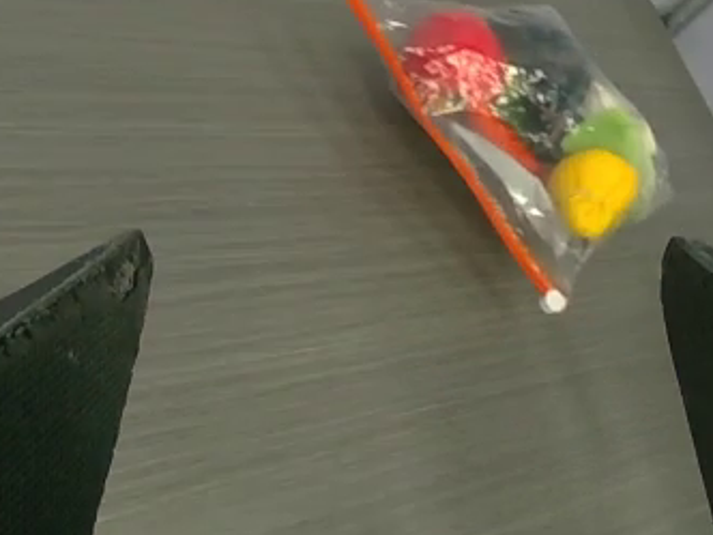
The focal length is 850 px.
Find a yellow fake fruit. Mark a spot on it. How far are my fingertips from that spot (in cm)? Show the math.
Where the fingertips would meet: at (414, 249), depth ~ 14.9 cm
Yellow fake fruit: at (591, 183), depth ~ 59.5 cm
Ahead = object depth - fingertip depth = 59.5 - 14.9 = 44.6 cm
Right of the fingertips ~ 11.5 cm
Down from the fingertips ~ 0.8 cm
Straight-line distance = sqrt(ahead**2 + right**2 + down**2) = sqrt(44.6**2 + 11.5**2 + 0.8**2) = 46.1 cm
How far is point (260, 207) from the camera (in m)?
0.547
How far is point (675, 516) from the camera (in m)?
0.589
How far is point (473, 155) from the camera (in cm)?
57.9
